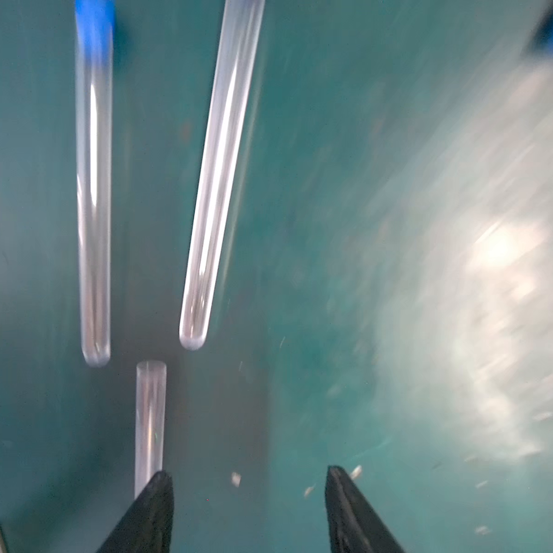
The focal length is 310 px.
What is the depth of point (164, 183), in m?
0.15
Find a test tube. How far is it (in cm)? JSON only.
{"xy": [242, 18], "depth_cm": 12.5}
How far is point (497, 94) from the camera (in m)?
0.11
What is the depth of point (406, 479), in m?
0.14
